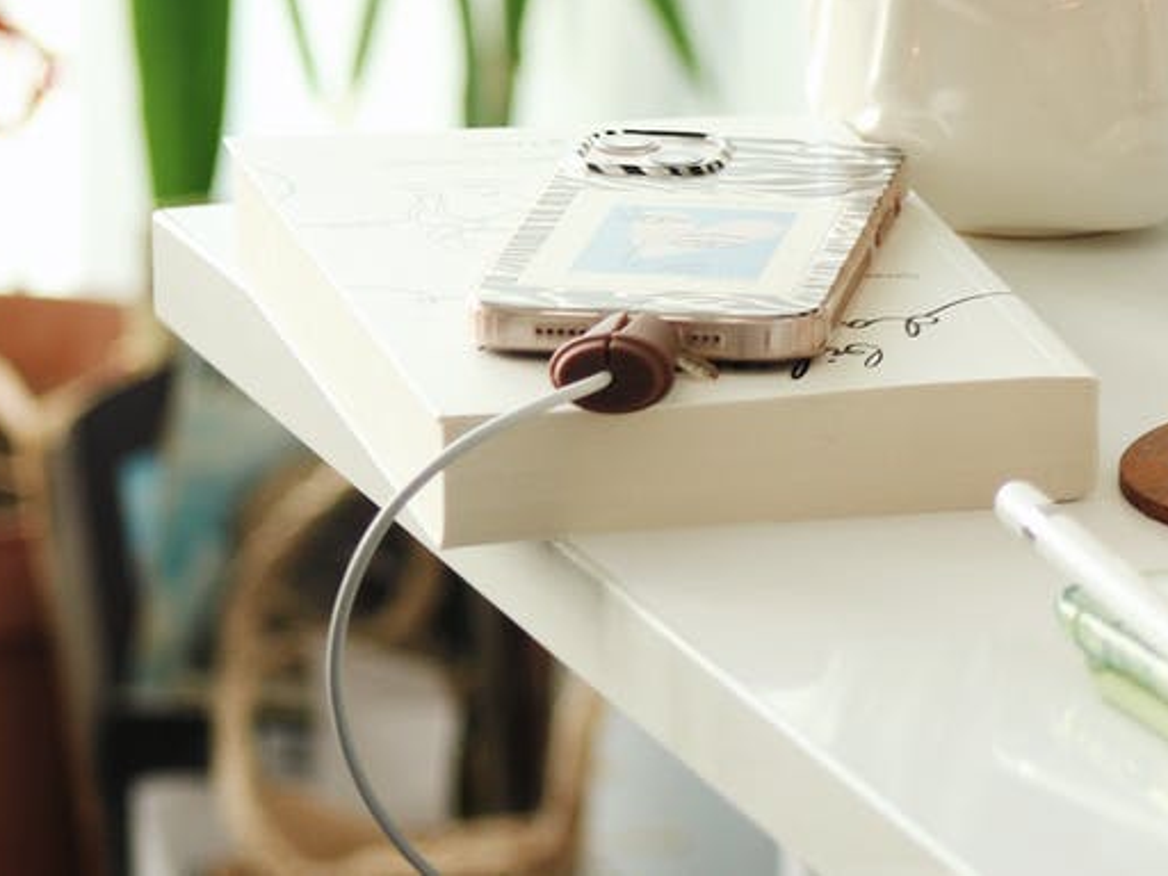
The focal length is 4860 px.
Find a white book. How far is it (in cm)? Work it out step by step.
Pixel: (687, 452)
Opposite edges: (245, 272), (1091, 452)
Apparent size = √((1091 − 245)² + (452 − 272)²) = 865 px
True size ≈ 17.8 cm
Depth = focal length × true size ÷ apparent size = 4860 × 17.8 ÷ 865 = 100.0 cm
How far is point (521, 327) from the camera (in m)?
1.00
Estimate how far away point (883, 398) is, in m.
0.99
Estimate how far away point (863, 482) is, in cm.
99.3
